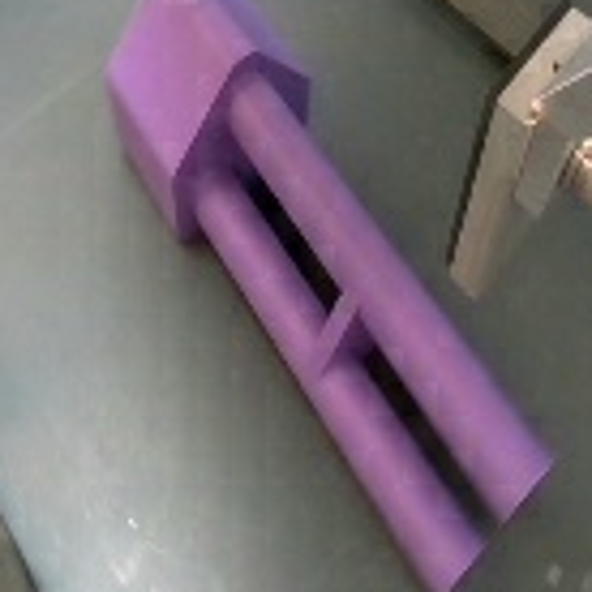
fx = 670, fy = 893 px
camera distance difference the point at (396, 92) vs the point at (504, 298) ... 34 millimetres
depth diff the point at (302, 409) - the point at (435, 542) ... 29 millimetres
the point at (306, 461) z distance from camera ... 189 millimetres
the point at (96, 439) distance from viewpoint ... 189 millimetres
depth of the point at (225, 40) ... 185 millimetres
